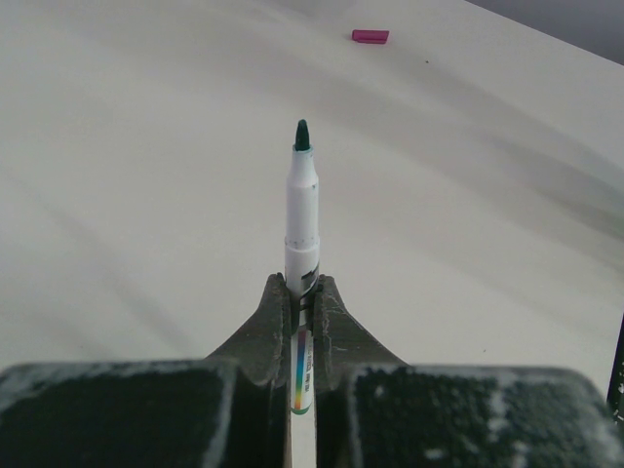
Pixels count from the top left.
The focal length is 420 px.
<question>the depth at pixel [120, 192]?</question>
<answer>32.3 centimetres</answer>
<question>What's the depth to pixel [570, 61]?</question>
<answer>49.6 centimetres</answer>
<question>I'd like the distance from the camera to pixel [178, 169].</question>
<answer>34.2 centimetres</answer>
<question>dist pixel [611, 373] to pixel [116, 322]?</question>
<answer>33.7 centimetres</answer>
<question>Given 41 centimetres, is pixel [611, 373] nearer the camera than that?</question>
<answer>yes</answer>
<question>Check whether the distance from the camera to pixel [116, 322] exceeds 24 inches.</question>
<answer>no</answer>
